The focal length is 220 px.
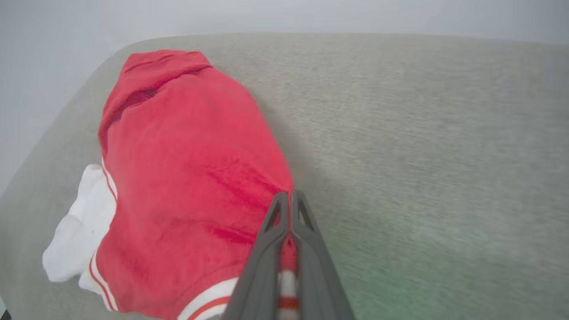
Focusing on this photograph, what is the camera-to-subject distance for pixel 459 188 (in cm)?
14.6

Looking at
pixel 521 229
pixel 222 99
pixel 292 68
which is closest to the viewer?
pixel 521 229

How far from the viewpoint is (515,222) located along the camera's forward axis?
0.127 metres

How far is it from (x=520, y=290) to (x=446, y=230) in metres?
0.045

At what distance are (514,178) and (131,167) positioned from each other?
11.02 inches

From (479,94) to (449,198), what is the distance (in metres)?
0.101

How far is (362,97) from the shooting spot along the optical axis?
0.208 meters

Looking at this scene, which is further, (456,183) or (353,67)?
(353,67)

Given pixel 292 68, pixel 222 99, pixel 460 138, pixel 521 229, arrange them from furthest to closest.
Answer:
pixel 292 68 > pixel 222 99 > pixel 460 138 > pixel 521 229

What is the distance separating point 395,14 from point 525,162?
295 millimetres

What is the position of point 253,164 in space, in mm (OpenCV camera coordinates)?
(-21, 3, 151)

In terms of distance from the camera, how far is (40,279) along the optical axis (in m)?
0.249

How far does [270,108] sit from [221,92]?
5.5cm

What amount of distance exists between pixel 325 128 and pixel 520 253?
0.500ft

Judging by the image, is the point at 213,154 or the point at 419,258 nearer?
the point at 419,258

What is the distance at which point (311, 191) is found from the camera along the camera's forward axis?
0.178 meters

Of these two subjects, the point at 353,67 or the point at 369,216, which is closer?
the point at 369,216

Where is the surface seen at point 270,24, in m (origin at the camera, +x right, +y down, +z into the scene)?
(-0.025, -0.263, 0.425)

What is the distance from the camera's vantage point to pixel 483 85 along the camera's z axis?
181mm

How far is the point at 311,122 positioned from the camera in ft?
0.688

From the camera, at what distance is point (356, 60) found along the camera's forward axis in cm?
24.0

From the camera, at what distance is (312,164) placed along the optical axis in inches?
7.43

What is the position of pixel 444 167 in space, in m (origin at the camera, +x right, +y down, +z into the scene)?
(0.114, 0.006, 0.155)
